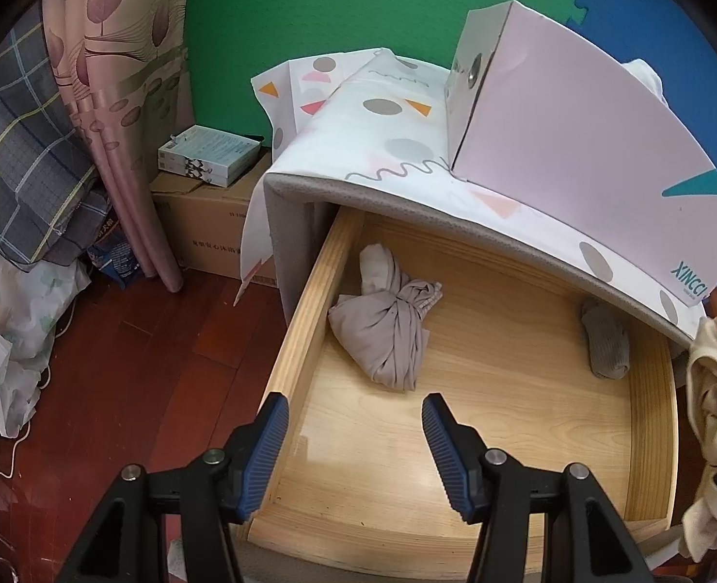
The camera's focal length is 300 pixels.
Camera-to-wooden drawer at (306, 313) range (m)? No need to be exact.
0.18 m.

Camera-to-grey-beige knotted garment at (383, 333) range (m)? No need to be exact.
0.21 m.

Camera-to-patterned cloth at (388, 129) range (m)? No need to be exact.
0.19 m.

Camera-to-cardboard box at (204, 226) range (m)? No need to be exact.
0.50 m.

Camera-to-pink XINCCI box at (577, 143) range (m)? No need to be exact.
0.12 m.

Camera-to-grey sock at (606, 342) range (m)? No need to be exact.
0.25 m.

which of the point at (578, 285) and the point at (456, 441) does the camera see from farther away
The point at (578, 285).

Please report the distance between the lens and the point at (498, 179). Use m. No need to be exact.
0.16 m.

